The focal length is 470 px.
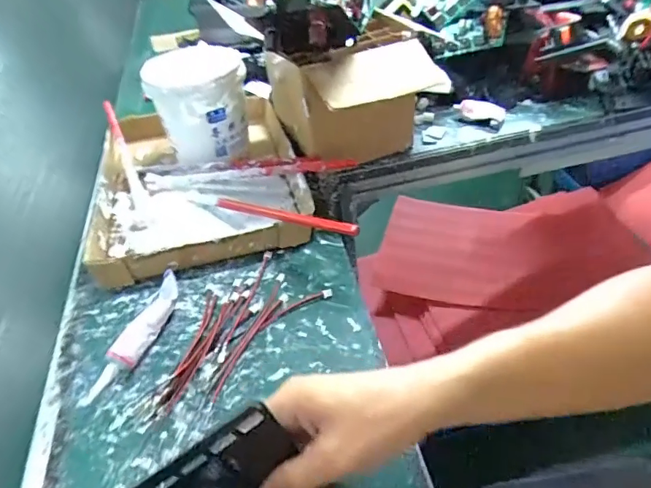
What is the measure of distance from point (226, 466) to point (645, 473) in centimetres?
43.3

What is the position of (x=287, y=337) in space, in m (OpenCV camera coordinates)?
(-0.033, 0.083, 0.421)

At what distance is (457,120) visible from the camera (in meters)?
0.658

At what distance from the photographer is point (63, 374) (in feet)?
1.362

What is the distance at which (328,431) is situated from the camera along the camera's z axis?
0.270m

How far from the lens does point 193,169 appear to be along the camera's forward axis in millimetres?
605

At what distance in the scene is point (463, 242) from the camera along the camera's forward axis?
1.073 metres

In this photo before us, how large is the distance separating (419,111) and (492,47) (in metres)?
0.131

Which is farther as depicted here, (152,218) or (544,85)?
(544,85)

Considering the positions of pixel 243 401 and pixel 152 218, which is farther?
pixel 152 218

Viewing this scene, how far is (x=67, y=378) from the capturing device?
0.412 m

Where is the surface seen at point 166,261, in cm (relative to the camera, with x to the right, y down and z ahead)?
(-16.2, 1.7, 48.0)

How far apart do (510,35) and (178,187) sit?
0.499m

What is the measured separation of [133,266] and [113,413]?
0.147m

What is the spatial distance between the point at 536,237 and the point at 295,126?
74.4cm

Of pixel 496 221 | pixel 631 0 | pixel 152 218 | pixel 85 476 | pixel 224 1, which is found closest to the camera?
pixel 85 476

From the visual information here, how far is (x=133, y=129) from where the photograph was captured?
711 mm

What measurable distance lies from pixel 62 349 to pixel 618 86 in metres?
0.736

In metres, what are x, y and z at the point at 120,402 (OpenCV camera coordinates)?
(-0.168, 0.130, 0.387)

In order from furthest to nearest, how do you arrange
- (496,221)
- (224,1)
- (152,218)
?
1. (496,221)
2. (224,1)
3. (152,218)

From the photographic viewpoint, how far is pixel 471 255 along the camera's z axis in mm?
1058

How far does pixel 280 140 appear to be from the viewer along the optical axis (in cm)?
67.3

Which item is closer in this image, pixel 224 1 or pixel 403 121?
pixel 403 121
